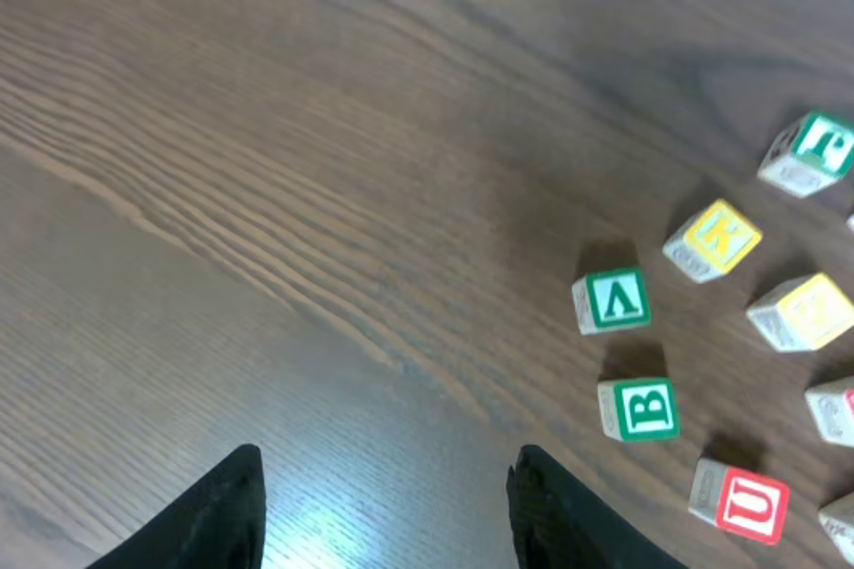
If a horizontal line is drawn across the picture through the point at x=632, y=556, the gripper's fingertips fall above it.
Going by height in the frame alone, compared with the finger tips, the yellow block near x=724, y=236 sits higher.
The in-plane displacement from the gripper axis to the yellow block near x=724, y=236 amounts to 18.4 centimetres right and 2.4 centimetres down.
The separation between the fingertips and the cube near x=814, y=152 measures 32.0 centimetres.
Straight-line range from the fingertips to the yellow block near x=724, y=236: 26.8 centimetres.
